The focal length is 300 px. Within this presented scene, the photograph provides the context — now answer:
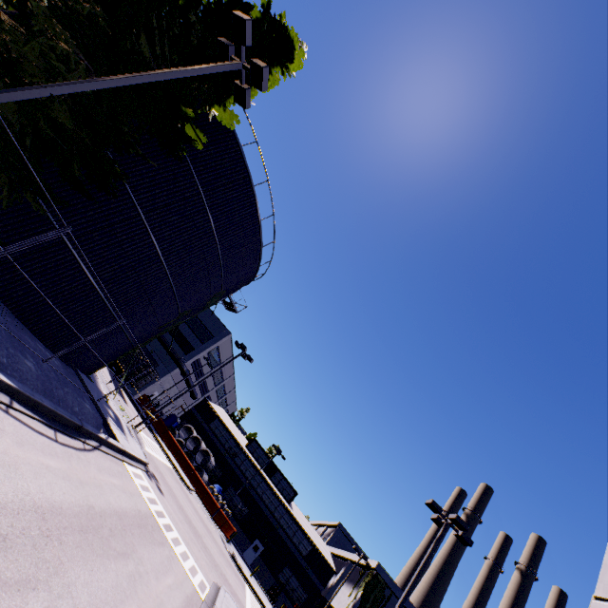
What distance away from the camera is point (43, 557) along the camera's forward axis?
16.6ft

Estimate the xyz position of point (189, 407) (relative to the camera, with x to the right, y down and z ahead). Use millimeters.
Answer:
(-20593, 18542, 54688)

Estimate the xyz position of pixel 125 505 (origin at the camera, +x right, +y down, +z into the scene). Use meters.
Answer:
(-6.16, 6.98, 10.52)

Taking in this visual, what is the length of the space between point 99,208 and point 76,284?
3.41m

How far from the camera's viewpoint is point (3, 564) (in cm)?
423

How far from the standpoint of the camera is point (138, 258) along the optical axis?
14461mm

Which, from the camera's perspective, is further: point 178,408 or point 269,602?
point 178,408

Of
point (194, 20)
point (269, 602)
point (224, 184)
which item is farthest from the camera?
point (269, 602)

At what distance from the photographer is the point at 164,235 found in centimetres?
1485

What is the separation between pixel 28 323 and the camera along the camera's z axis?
12539mm

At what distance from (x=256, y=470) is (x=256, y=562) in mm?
10834

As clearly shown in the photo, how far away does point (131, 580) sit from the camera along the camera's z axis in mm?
7426

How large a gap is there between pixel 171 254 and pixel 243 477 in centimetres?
3988

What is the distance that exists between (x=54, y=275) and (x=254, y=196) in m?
10.2

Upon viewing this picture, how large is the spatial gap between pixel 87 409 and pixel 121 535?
685 centimetres

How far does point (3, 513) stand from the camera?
4855 millimetres

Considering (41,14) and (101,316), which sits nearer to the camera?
(41,14)

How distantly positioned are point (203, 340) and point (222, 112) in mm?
36517

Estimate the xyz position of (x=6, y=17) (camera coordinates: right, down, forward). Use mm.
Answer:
(-8396, -8075, 8570)

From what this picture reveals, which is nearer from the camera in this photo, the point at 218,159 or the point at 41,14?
the point at 41,14

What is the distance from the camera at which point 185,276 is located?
55.4 feet

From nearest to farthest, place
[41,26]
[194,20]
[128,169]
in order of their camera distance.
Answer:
[41,26] → [194,20] → [128,169]

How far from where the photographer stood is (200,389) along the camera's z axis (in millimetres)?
53562
